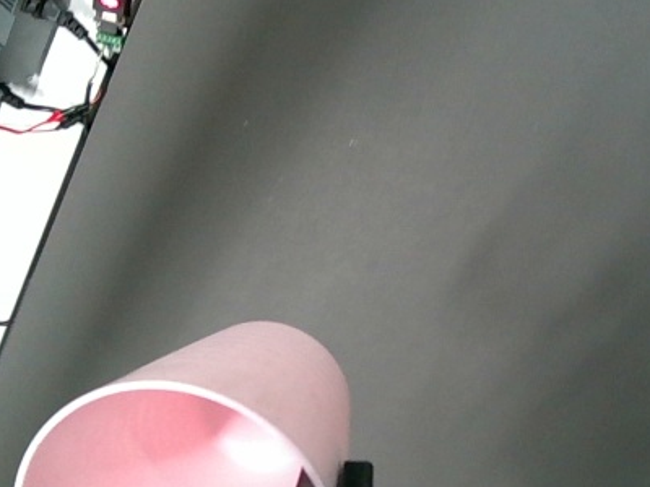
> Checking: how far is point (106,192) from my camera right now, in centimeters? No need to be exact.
68 centimeters
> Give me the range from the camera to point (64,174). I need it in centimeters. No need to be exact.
70 centimeters
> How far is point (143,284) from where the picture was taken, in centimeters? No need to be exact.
70 centimeters
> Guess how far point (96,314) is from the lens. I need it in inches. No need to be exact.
29 inches
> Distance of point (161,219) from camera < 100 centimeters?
yes
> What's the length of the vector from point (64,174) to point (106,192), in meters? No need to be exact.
0.06 meters
